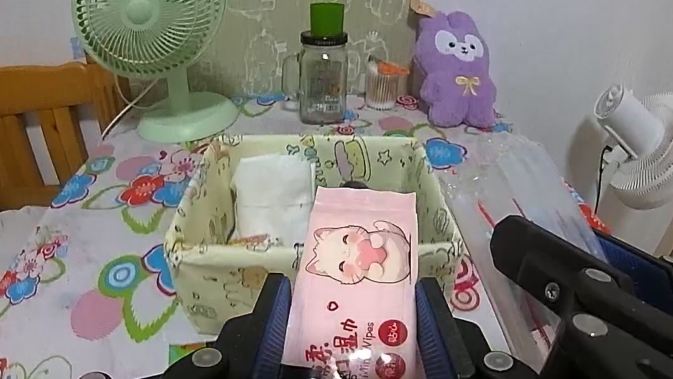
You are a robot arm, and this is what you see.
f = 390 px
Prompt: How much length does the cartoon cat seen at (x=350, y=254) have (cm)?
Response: 3.2 cm.

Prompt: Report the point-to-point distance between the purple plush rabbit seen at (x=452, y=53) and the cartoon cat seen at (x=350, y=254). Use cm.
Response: Approximately 56.7 cm.

